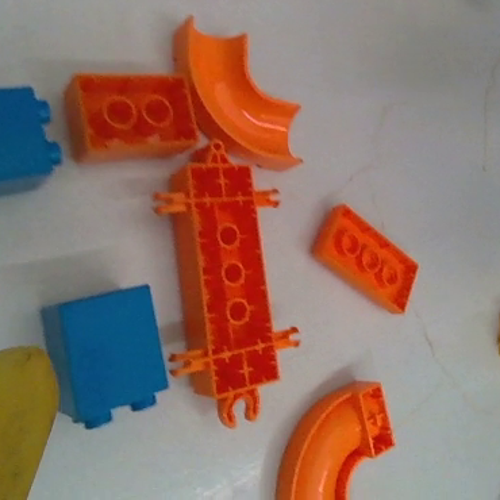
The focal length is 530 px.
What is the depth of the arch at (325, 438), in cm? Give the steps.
True size ≈ 3.4 cm
Edge pixels: (302, 418), (356, 466)
Size in pixels = sqrt((356 - 302)^2 + (466 - 418)^2) = 72 px
Distance = focal length * true size / size in pixels = 530 * 3.4 / 72 = 25.0 cm
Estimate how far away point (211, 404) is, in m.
0.23
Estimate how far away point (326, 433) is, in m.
0.25
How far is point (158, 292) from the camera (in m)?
0.23
